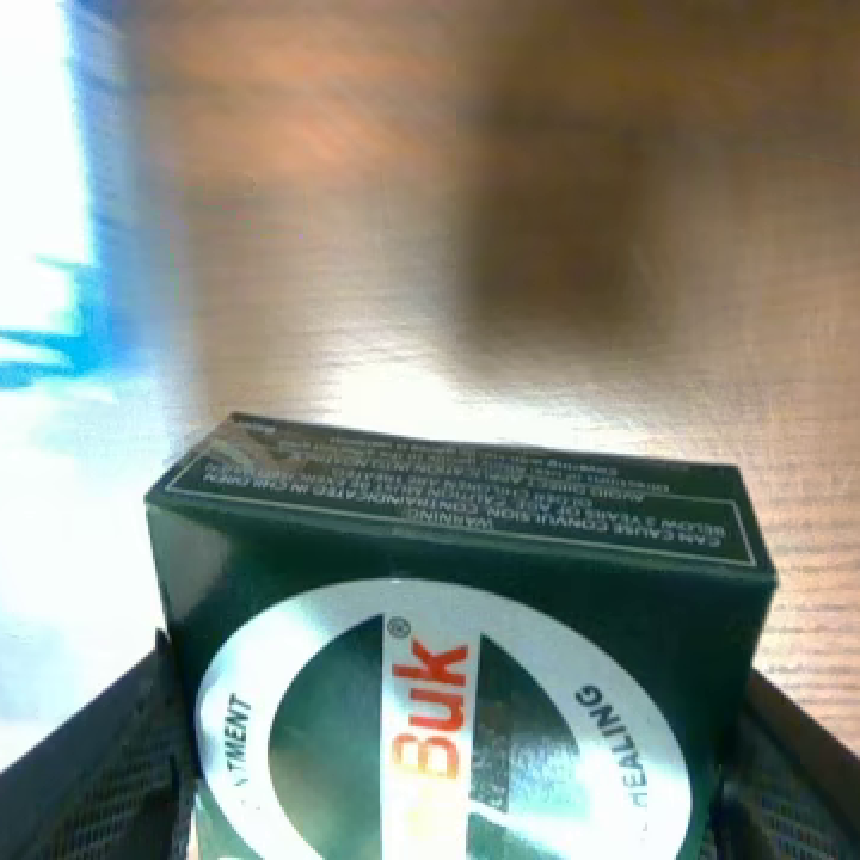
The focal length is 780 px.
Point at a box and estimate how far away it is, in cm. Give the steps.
Location: (464, 612)
Endpoints: (173, 637), (756, 637)
Size in pixels = 756 - 173 = 583 px
True size ≈ 5.7 cm
Distance = focal length × true size / size in pixels = 780 × 5.7 / 583 = 7.6 cm
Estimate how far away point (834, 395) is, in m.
0.159
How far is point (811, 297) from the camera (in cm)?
15.4
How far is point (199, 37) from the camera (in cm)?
15.6
